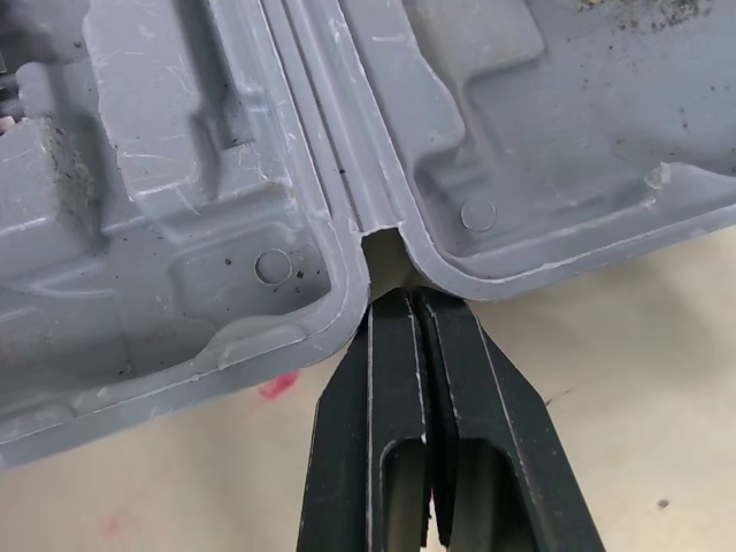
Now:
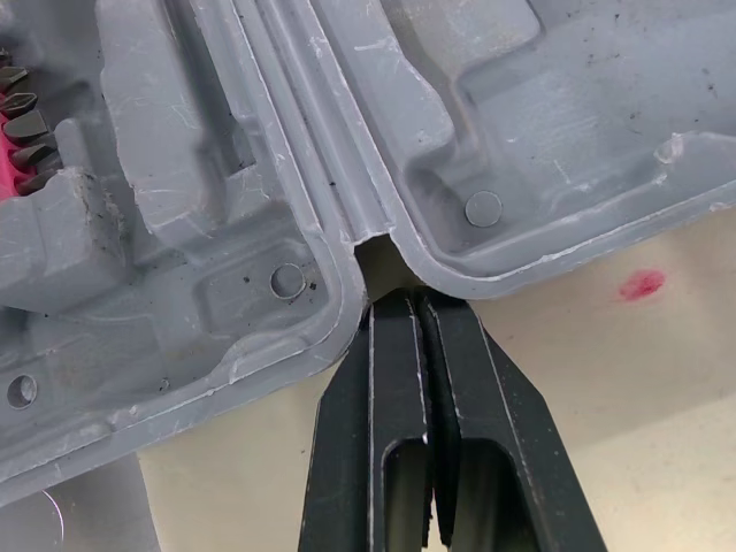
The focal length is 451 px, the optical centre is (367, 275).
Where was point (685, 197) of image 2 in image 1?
moved
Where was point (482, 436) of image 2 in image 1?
on the gripper
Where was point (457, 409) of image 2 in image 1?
on the gripper
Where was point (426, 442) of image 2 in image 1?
on the gripper
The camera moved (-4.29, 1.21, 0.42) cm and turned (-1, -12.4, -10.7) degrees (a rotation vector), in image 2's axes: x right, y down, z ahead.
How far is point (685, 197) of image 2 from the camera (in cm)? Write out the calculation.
Same point in image 1: it moved, so can't triangulate
Depth by eye ~ 7.4 cm
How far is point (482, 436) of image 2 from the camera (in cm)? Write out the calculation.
Same point in image 1: it moves with the camera, so can't triangulate
Depth by eye ~ 5.7 cm
